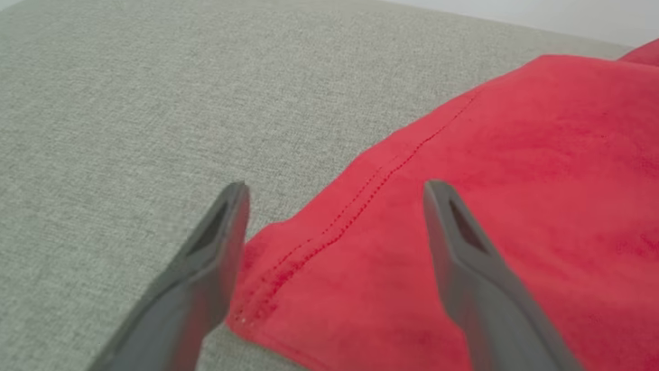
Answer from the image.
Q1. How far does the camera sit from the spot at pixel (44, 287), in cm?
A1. The camera is 14.5 centimeters from the spot at pixel (44, 287).

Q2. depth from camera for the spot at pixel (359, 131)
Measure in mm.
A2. It's about 201 millimeters away.

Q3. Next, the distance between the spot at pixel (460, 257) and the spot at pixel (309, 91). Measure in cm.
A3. About 15.6 centimeters apart.

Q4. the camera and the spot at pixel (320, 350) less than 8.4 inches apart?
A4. Yes

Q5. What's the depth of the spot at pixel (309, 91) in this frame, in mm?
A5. It's 224 millimeters away.

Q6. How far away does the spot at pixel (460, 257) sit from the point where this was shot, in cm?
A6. The camera is 8.6 centimeters from the spot at pixel (460, 257).

